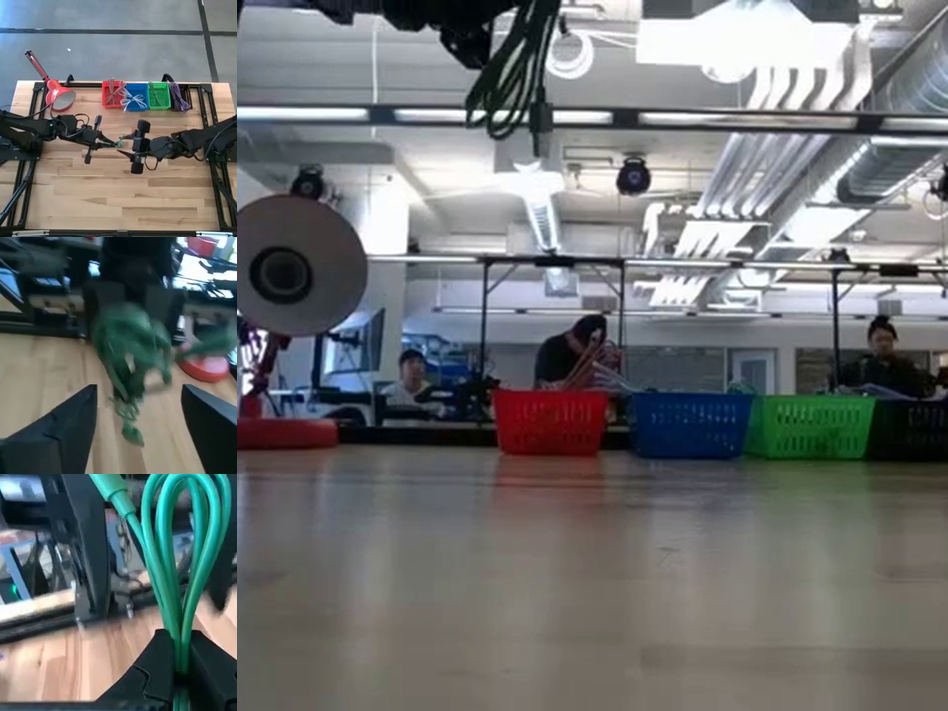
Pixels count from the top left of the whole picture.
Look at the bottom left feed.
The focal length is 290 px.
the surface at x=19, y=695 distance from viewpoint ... 50 centimetres.
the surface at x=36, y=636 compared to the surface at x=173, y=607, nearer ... The surface at x=173, y=607.
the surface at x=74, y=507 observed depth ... 13 centimetres.
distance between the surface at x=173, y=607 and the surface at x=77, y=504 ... 7 centimetres.
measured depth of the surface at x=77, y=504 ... 13 centimetres.
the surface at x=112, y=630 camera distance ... 59 centimetres.
